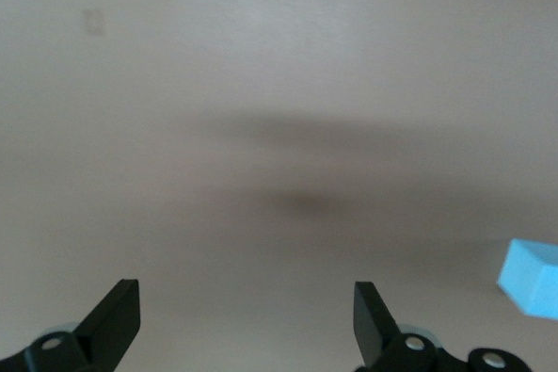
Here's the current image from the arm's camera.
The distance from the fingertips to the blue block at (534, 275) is 14.8in.
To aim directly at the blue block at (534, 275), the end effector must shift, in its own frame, down.
